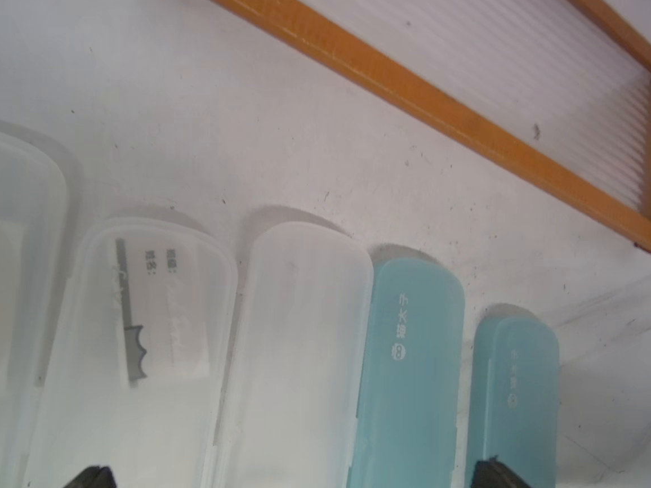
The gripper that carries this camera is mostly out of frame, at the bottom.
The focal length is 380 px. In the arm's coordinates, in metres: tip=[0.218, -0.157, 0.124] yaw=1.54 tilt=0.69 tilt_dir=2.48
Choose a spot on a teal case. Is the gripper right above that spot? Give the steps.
Teal case: at (408, 393)
Going straight down, the gripper lands at: (186, 385)
Gap right in the image ≈ 0.136 m
Gap up in the image ≈ -0.016 m
Image right, in the arm's axes = (cos(yaw), sin(yaw)) = (cos(1.54), sin(1.54)) = (0.031, 1.000)
Image up, in the arm's axes = (-sin(yaw), cos(yaw)) = (-1.000, 0.031)
Move = gap right × image right + gap up × image up = 0.136 × (0.031, 1.000) + (-0.016) × (-1.000, 0.031) = (0.020, 0.136) m
Target = tip + move = (0.218, -0.157) + (0.020, 0.136) = (0.238, -0.021) m
Distance to move = √(0.020² + 0.136²) = 0.137 m
Lined up (within 0.02 m)? 0.137 ≥ 0.02, so no
